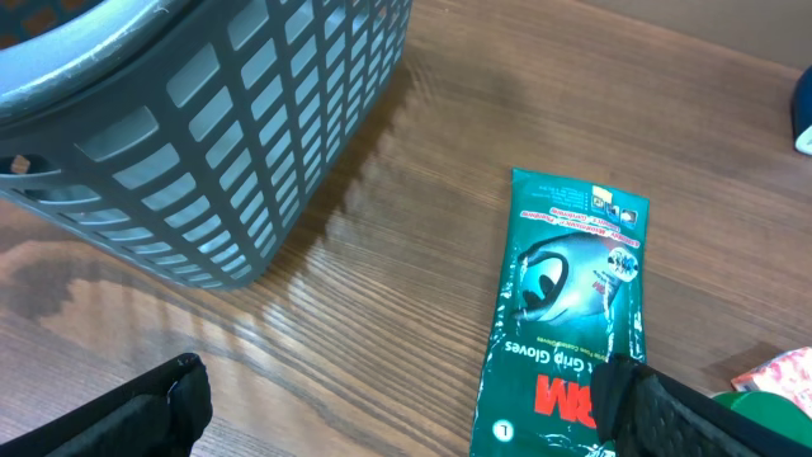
> If the wrist camera were remounted upside down, on which side of the teal packet at [567, 315] would the gripper show up in its photos, right or left? Format: JSON
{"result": "right"}
> Pushing it toward the image centre, which direction does the teal packet at [567, 315] go: left or right? Format: JSON
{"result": "left"}
